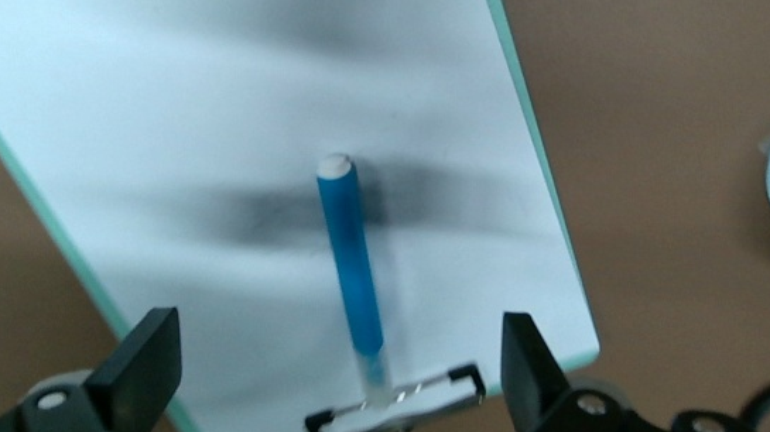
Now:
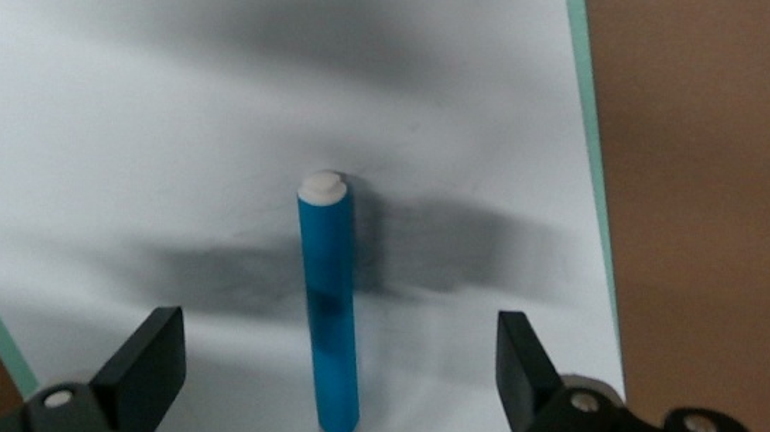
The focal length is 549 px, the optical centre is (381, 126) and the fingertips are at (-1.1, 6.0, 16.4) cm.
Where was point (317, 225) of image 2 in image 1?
[332, 194]
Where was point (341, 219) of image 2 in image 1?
[349, 188]
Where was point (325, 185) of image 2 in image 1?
[335, 164]
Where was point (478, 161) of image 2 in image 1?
[445, 133]
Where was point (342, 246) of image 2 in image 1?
[353, 206]
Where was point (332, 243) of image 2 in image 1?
[344, 206]
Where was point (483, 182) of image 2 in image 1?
[451, 148]
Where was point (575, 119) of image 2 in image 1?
[511, 94]
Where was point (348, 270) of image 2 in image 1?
[359, 224]
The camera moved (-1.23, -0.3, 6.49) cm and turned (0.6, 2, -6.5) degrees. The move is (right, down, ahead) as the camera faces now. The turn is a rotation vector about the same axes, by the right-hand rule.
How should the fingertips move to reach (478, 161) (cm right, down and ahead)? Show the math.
Match in image 1: (445, 133)
Lens distortion: small
Corrected for the turn = (445, 133) rotated by (-0.6, -2, 6.5) degrees = (424, 145)
Parallax in x = 424 - 478 = -54 px
Pixels from centre = 424 - 381 = 43 px
Depth = (focal length * move right - pixels from centre * move ahead) / parallax = (549 * (-1.23) - 43 * 6.49) / (-54) = (-675.27 - 279.07) / (-54) = -954.34 / (-54) = 17.7 cm
Right of the camera = (x - centre x) * depth / focal length = (478 - 381) * 17.7 / 549 = 3.1 cm
Down from the camera = (y - centre y) * depth / focal length = (161 - 126) * 17.7 / 549 = 1.1 cm
Offset = (right, down, depth) - fingertips = (3.1, 1.1, 17.7) - (-1.1, 6.0, 16.4) = (4.2, -4.9, 1.3) cm
Between the fingers? no
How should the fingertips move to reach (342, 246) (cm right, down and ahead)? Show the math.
Match in image 1: (353, 206)
Lens distortion: small
Corrected for the turn = (353, 206) rotated by (-0.6, -2, 6.5) degrees = (324, 207)
Parallax in y = 207 - 246 = -39 px
Pixels from centre = 207 - 126 = 81 px
Depth = (focal length * move down - pixels from centre * move ahead) / parallax = (549 * (-0.3) - 81 * 6.49) / (-39) = (-164.7 - 525.69) / (-39) = -690.39 / (-39) = 17.7 cm
Right of the camera = (x - centre x) * depth / focal length = (342 - 381) * 17.7 / 549 = -1.3 cm
Down from the camera = (y - centre y) * depth / focal length = (246 - 126) * 17.7 / 549 = 3.9 cm
Offset = (right, down, depth) - fingertips = (-1.3, 3.9, 17.7) - (-1.1, 6.0, 16.4) = (-0.2, -2.1, 1.3) cm
Between the fingers? no
